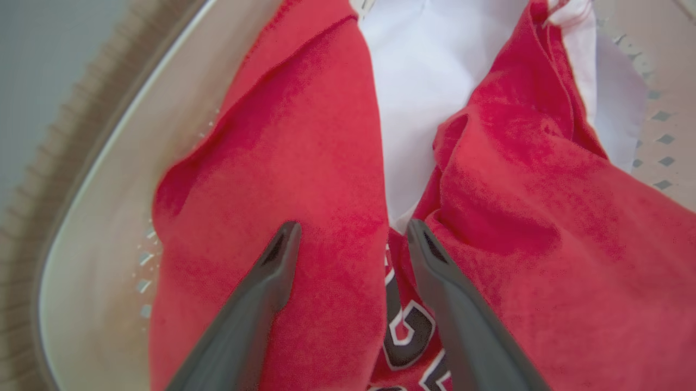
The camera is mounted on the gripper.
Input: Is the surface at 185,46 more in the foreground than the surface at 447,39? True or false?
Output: true
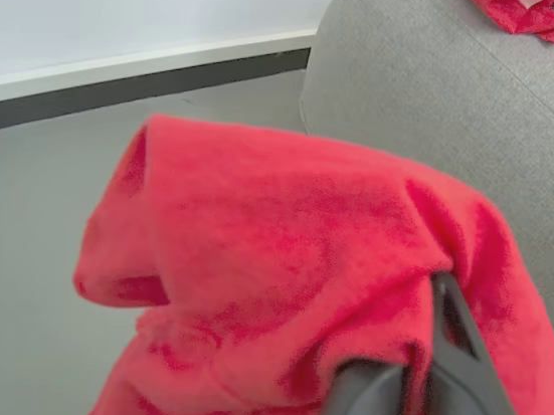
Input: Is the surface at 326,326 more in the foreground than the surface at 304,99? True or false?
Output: true
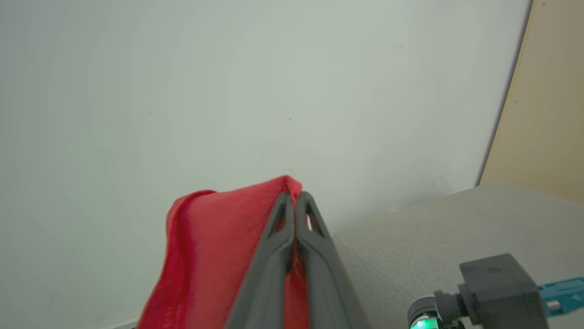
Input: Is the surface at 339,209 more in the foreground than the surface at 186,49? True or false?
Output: false
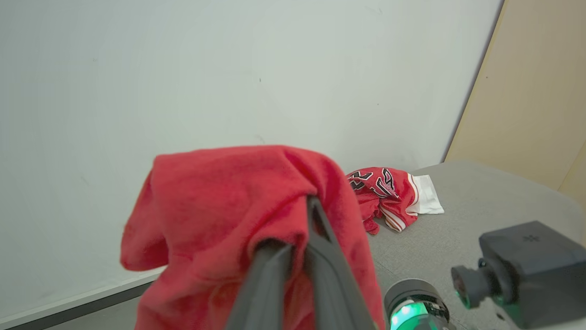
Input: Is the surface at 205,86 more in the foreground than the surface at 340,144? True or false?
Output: true
